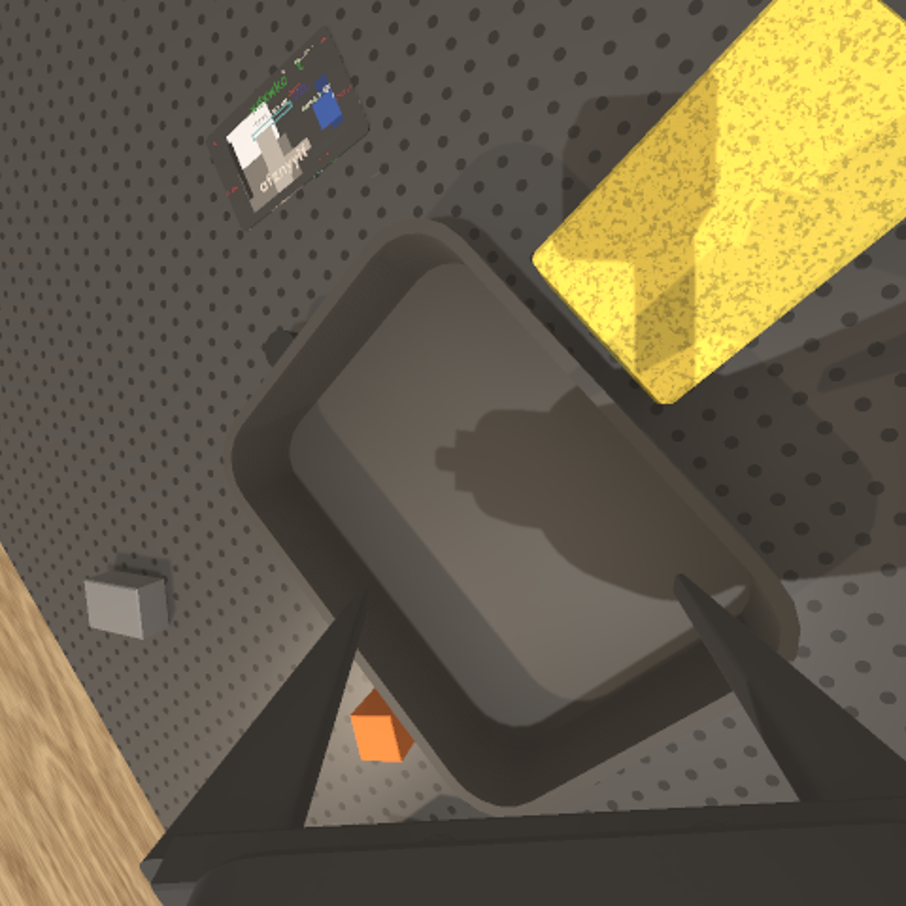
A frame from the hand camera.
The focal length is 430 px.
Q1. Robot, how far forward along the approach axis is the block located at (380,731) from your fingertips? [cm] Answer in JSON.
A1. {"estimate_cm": 4.1}

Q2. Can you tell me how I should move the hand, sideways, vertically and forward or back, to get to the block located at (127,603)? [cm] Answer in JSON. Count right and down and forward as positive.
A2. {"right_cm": -22.4, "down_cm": 10.9, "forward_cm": 11.6}

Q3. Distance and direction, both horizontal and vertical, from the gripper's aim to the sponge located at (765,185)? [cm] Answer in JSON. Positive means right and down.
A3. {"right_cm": 6.8, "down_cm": -10.0}

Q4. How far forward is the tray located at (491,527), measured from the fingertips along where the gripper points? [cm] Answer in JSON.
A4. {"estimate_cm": 7.3}

